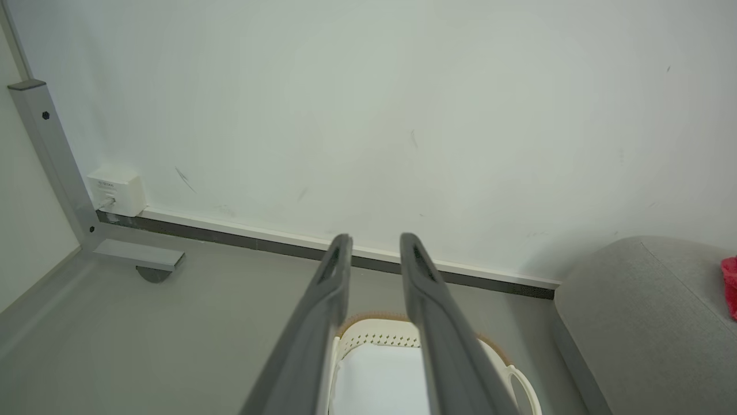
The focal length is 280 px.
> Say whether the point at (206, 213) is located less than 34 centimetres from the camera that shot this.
No
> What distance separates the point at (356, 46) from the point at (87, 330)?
70.1 centimetres
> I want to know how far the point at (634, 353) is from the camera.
44.3 centimetres
